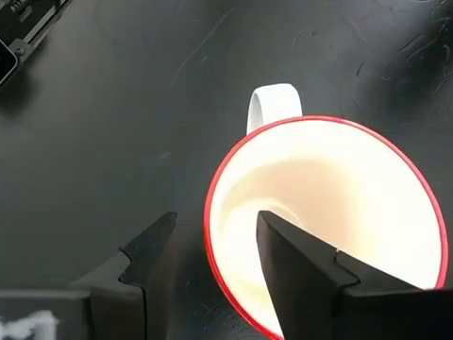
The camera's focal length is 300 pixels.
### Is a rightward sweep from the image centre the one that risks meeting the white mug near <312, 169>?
yes

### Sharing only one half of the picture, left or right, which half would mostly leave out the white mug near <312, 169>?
left

